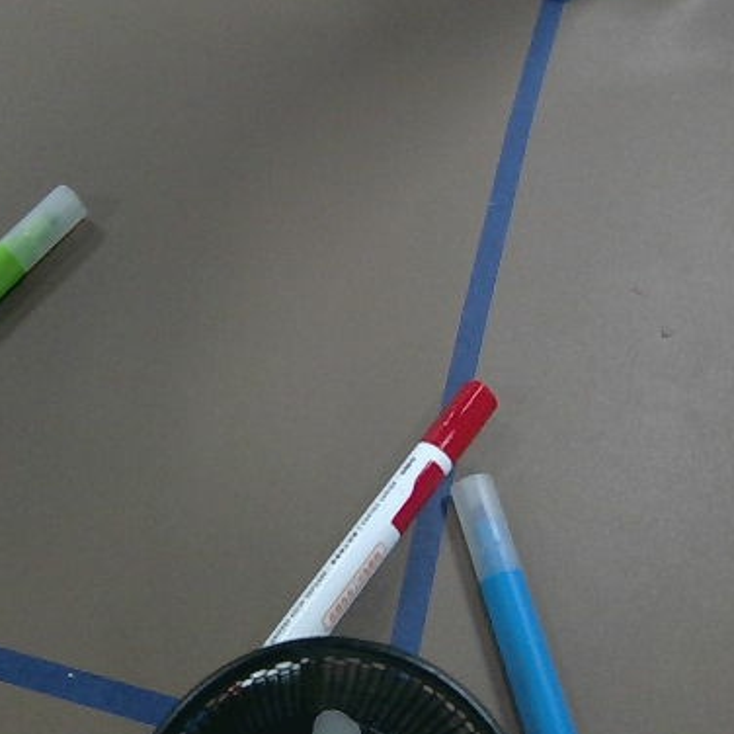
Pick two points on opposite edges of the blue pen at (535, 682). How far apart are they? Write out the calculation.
True span ≈ 1.5 cm
Edges: (512, 690), (557, 676)
Span in the image = √((557 − 512)² + (690 − 676)²) = 47 px
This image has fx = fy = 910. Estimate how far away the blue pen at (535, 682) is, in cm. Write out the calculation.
Depth = focal length × true span ÷ span in the image = 910 × 1.5 ÷ 47 = 29.0 cm
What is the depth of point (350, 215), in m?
0.37
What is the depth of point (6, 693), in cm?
28.8
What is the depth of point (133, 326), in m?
0.35
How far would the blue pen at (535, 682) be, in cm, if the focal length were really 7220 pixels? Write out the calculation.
Depth = focal length × true span ÷ span in the image = 7220 × 1.5 ÷ 47 = 230.4 cm
